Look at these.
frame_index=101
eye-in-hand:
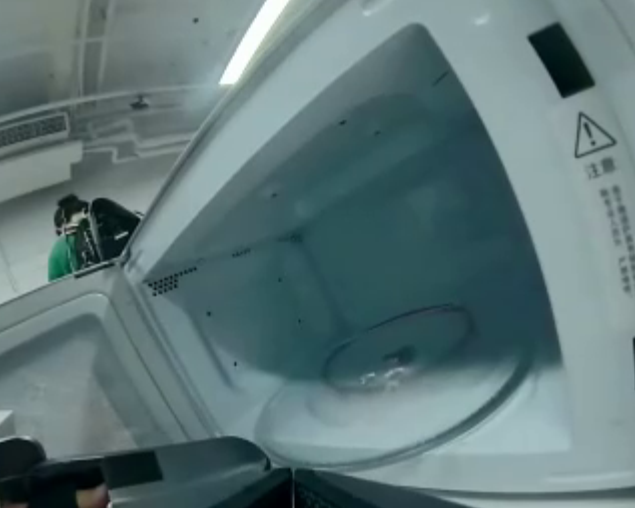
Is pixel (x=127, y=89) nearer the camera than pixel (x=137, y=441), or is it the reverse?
It's pixel (x=137, y=441).
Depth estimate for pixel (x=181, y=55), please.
I'd estimate 2689 mm.
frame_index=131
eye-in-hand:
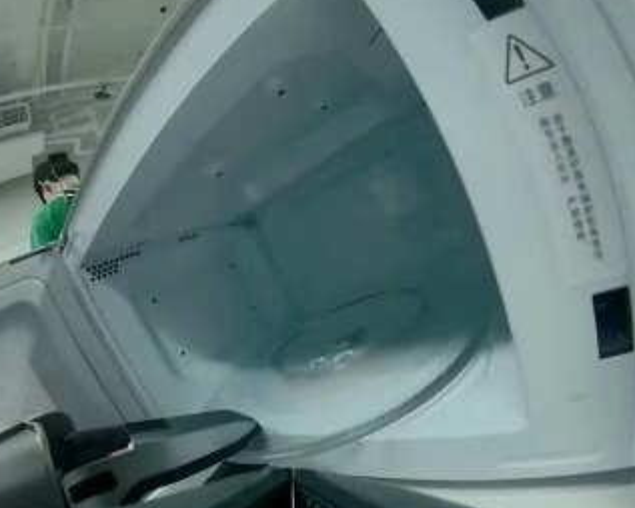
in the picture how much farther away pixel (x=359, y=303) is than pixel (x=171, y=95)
By about 246 mm.
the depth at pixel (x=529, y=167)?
Pixel (x=529, y=167) sits about 73 mm away.
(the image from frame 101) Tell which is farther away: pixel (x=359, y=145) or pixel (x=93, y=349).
Pixel (x=359, y=145) is the farther one.
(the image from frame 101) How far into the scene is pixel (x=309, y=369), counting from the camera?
Depth: 344 mm.
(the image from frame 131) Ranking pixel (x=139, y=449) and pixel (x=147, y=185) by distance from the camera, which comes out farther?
Pixel (x=147, y=185) is the farther one.
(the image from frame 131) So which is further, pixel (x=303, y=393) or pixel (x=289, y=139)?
Pixel (x=289, y=139), I'd say.
